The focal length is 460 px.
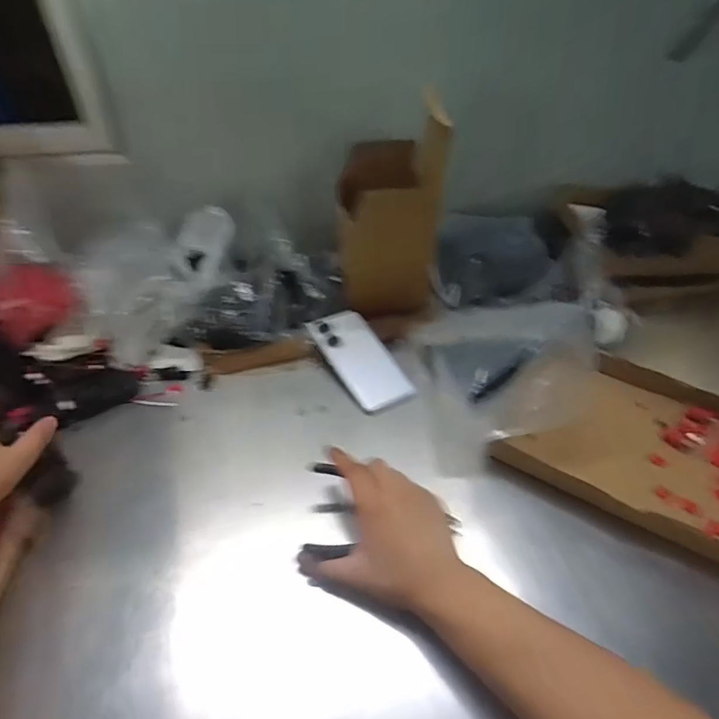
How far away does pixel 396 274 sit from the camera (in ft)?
2.532

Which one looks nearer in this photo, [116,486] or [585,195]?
[116,486]

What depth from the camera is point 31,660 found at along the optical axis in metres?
0.427

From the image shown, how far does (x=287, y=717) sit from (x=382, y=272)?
61.7 cm

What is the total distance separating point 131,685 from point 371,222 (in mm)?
700

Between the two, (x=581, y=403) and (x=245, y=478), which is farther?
(x=245, y=478)

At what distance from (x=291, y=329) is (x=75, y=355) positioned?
0.289 m

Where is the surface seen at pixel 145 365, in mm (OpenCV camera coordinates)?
(-289, 8, 623)

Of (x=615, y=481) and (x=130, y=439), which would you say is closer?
(x=615, y=481)

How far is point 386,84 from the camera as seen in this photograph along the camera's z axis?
1.189 metres

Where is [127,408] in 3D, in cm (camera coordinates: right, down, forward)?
(-29.3, 6.2, 58.1)

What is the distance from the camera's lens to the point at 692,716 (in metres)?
0.285

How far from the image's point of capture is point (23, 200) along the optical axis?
64.1 centimetres

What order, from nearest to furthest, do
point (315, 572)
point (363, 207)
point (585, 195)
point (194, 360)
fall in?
point (315, 572)
point (194, 360)
point (363, 207)
point (585, 195)

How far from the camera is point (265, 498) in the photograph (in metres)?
0.588

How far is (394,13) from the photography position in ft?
3.752

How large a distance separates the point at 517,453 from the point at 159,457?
42.7 centimetres

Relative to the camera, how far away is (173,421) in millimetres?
595

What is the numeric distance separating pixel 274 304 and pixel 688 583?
55.2cm

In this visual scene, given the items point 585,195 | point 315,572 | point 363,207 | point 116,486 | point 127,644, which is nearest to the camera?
point 315,572

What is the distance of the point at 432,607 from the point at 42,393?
0.500 metres

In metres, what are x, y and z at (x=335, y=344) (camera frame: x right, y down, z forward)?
(-0.032, -0.020, 0.632)

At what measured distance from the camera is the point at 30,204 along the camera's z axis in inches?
25.56
